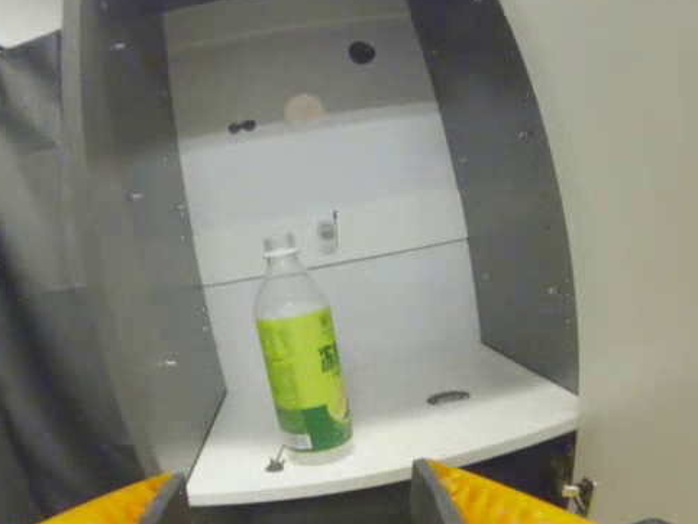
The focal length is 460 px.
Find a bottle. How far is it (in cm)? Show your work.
Location: (293, 316)
Edge pixels: (263, 350), (335, 336)
Apparent size = √((335 - 263)² + (350 - 336)²) = 73 px
Actual size ≈ 6.2 cm
Depth = focal length · actual size / apparent size = 460 · 6.2 / 73 = 39.1 cm
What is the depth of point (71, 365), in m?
0.922
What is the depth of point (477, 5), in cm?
40.3
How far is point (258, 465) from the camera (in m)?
0.372
